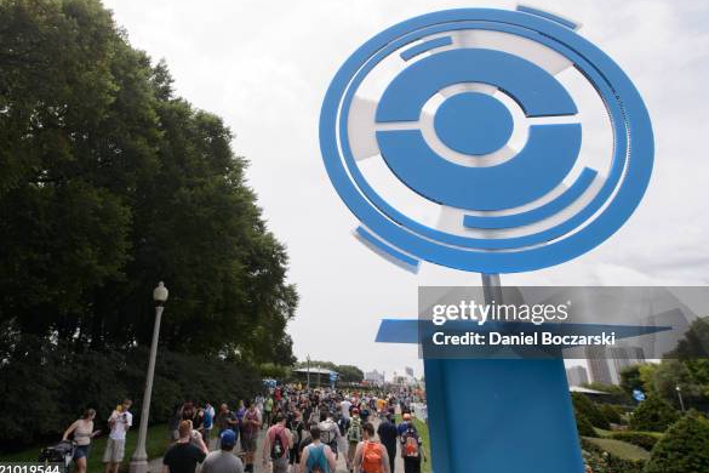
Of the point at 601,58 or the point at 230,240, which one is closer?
the point at 601,58

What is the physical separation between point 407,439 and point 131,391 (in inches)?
563

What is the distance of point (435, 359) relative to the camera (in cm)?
660

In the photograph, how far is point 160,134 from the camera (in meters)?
18.5

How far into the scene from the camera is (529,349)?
628 centimetres

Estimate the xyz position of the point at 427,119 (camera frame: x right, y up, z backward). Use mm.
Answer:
(1168, 1875, -7487)

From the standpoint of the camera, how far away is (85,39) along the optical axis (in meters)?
13.1

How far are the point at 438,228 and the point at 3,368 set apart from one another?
1381cm

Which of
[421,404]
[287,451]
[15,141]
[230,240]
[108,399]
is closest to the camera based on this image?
[287,451]

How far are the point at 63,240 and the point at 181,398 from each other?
444 inches

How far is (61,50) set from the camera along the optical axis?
40.4 feet

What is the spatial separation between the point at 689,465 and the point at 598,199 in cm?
835

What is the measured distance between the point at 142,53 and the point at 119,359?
14.3 meters

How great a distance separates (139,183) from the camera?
19213 millimetres

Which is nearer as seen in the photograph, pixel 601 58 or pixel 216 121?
pixel 601 58

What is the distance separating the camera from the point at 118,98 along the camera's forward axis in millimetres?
17080

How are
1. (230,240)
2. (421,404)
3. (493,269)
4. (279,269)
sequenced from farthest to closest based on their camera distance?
(421,404), (279,269), (230,240), (493,269)

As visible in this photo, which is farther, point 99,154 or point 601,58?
point 99,154

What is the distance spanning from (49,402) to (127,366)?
5.62m

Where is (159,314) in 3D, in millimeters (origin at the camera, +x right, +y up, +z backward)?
(-5367, -2153, -12755)

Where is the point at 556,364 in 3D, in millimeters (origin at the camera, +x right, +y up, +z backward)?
(2731, -1725, -6277)

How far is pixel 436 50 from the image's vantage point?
8027 mm

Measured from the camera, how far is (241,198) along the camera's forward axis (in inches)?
840
